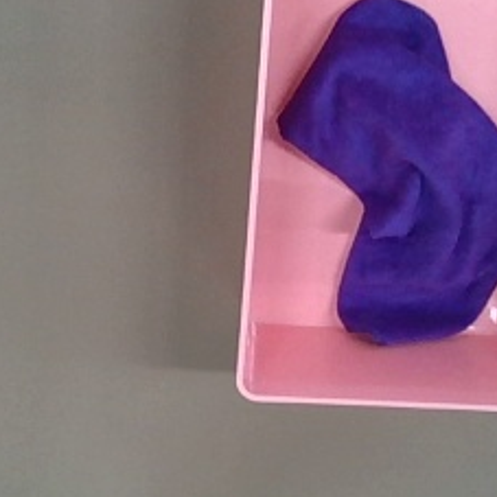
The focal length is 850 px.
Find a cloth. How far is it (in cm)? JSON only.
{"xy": [414, 189], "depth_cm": 55.7}
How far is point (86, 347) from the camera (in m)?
0.636
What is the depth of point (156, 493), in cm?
69.0
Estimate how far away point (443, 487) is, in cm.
69.4
